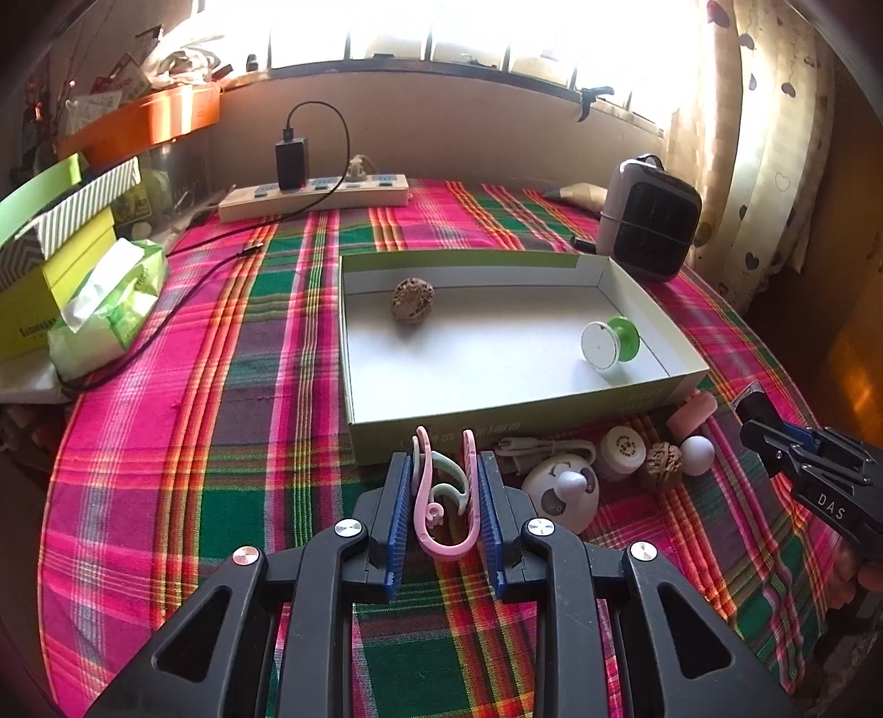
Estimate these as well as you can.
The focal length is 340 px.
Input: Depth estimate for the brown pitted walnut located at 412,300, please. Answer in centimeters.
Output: 21.4
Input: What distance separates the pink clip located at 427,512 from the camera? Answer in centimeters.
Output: 10.6
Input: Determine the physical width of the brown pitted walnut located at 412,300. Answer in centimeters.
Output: 2.6
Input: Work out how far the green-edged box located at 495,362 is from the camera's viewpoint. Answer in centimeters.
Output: 21.6
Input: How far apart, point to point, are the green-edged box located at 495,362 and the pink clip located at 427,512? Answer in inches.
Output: 5.0
